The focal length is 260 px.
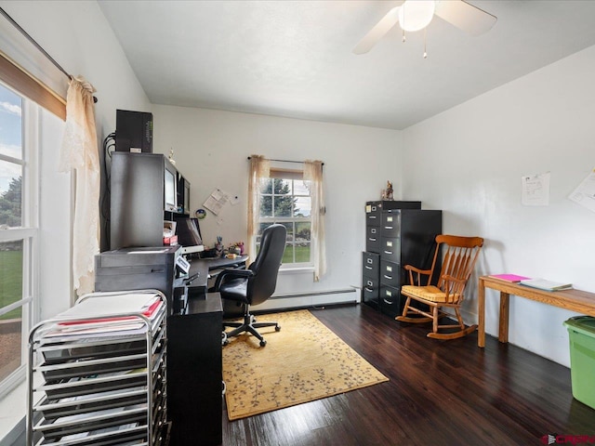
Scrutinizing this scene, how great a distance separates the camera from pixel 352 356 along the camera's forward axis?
7.59ft

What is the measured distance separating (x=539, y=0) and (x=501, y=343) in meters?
2.80

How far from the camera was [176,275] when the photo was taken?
1.38 meters

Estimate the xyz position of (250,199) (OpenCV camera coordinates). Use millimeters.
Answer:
(-608, -307, 3346)

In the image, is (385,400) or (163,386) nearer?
(163,386)

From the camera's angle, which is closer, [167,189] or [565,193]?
[167,189]

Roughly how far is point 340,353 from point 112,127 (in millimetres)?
2621

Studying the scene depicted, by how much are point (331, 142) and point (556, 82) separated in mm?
2333

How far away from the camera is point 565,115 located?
7.16 ft

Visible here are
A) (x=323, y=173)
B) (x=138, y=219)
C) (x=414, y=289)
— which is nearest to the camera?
(x=138, y=219)

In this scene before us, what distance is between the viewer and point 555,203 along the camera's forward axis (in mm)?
2244

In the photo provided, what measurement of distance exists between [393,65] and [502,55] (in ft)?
2.83

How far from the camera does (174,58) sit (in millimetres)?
2203

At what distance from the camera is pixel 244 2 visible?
1.62m

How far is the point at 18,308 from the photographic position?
1.18m

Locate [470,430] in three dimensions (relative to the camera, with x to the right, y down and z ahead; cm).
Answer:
(101, 121, 150)

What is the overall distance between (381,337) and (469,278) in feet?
4.17

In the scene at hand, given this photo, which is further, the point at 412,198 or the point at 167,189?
the point at 412,198

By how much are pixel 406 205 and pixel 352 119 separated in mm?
1432

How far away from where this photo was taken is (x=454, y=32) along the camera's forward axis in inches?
74.0

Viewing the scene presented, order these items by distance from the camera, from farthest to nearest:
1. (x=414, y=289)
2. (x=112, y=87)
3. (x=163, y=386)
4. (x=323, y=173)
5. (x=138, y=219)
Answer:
(x=323, y=173) → (x=414, y=289) → (x=112, y=87) → (x=138, y=219) → (x=163, y=386)

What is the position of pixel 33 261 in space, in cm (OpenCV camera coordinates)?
(-127, 18, 124)

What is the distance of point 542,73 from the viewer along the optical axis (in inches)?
91.7
